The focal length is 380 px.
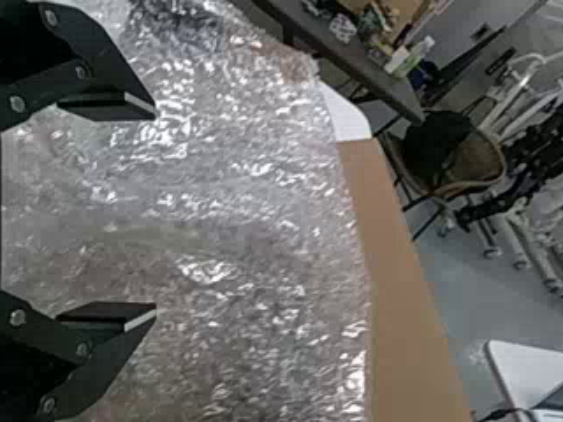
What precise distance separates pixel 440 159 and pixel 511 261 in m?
2.175

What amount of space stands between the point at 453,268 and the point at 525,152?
38.85 inches

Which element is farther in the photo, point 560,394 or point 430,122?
point 430,122

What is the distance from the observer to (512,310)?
9.415ft

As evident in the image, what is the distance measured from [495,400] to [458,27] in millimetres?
4225

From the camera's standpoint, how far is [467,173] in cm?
198.7

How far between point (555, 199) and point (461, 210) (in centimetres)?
186.3

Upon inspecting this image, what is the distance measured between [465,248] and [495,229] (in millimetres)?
698

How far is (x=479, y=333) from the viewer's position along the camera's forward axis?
7.956 ft

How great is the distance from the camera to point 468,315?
248.5cm

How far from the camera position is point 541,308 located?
319.9 centimetres

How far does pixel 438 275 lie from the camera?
2.575m

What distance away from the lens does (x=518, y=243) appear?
3548mm

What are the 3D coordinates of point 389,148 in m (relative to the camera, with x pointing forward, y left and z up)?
(1.875, -0.546, 0.314)

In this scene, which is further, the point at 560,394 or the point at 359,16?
the point at 359,16

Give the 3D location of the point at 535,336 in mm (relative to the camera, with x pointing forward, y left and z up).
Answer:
(2827, -2019, -1004)

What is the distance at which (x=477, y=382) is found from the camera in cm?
208.3

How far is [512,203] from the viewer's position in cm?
282.5

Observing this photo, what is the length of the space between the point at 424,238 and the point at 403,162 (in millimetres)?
1035

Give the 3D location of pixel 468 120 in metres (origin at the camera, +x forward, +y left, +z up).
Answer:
(1.849, -0.954, 0.462)
